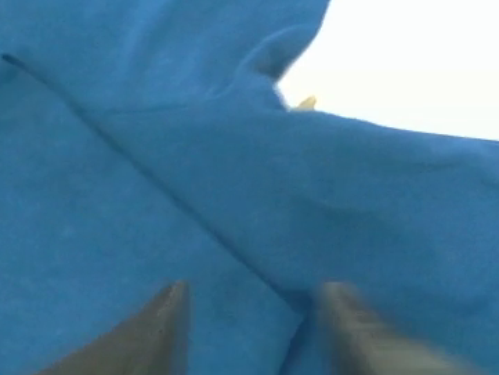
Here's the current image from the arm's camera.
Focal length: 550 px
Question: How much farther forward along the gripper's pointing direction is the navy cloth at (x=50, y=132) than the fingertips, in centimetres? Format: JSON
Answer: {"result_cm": 8.8}

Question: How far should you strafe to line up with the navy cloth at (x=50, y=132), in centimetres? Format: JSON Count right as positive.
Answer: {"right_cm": -8.2}

